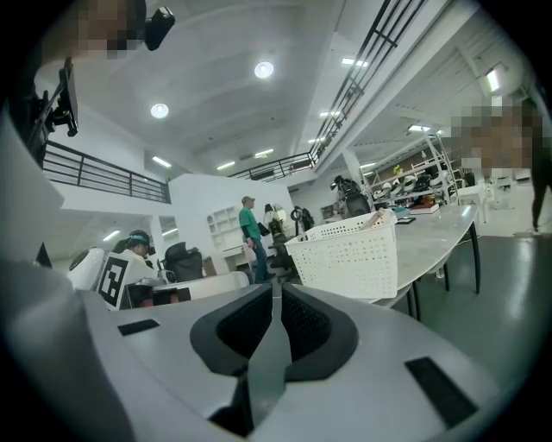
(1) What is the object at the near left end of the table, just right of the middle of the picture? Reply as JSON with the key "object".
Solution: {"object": "white plastic basket with holes"}
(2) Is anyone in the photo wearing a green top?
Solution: Yes, a person standing in the background is wearing a green top.
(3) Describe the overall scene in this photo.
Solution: A wide-angle camera looks out over a gripper into a large, bright indoor workspace with white walls, ceiling lights and an upper level with dark railings. A table with items on it stands to the right, with shelving behind it. Several people are around the room.
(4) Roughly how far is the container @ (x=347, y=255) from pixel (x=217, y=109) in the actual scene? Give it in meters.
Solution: Best guess: 5.15 metres.
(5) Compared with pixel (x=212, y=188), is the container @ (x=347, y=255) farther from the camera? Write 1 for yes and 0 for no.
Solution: 0
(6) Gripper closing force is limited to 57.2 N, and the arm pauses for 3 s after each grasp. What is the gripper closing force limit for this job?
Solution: 57.2 N
